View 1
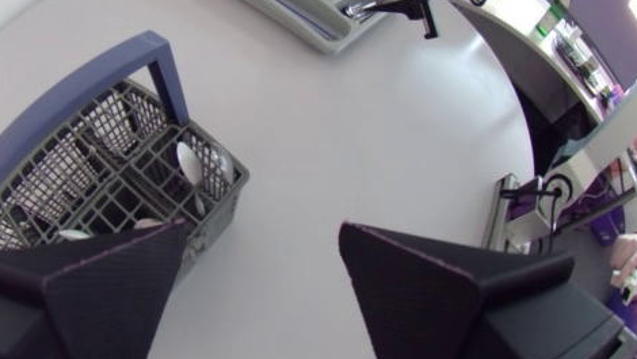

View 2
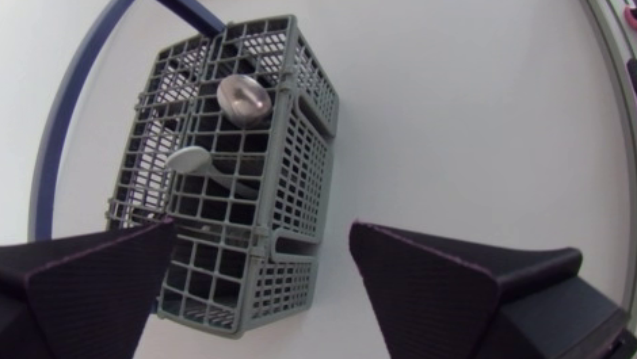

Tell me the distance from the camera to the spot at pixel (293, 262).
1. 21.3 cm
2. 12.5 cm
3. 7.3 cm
1. 21.3 cm
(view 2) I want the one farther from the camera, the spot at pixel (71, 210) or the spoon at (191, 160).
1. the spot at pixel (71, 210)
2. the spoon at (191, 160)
1. the spot at pixel (71, 210)
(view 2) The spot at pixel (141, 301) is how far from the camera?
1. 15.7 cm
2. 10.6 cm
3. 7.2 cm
3. 7.2 cm
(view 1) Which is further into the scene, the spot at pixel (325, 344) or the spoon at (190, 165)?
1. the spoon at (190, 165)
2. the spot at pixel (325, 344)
2. the spot at pixel (325, 344)
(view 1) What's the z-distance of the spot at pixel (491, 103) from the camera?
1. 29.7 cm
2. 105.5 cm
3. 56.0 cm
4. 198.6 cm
3. 56.0 cm
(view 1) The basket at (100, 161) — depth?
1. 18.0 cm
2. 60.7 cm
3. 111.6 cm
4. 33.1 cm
1. 18.0 cm
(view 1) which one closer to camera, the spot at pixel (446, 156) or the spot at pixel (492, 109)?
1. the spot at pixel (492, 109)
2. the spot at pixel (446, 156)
2. the spot at pixel (446, 156)
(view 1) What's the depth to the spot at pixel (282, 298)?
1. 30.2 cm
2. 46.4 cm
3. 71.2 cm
1. 30.2 cm
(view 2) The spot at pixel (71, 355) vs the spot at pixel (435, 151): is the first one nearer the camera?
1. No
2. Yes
2. Yes
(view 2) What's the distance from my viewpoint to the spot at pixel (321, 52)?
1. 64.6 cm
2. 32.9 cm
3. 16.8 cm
2. 32.9 cm
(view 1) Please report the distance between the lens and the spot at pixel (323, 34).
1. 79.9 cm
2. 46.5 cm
2. 46.5 cm
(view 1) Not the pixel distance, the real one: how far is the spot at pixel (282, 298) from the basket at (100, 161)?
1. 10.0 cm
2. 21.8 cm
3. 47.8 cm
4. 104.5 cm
2. 21.8 cm
